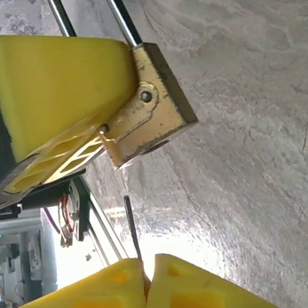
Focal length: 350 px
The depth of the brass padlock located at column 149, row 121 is 9 cm.
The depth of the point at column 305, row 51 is 11 cm.
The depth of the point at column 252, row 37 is 13 cm.
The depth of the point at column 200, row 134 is 17 cm.
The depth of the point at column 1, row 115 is 9 cm.
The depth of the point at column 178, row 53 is 19 cm.
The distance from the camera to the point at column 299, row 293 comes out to 12 cm.
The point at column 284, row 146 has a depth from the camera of 12 cm.
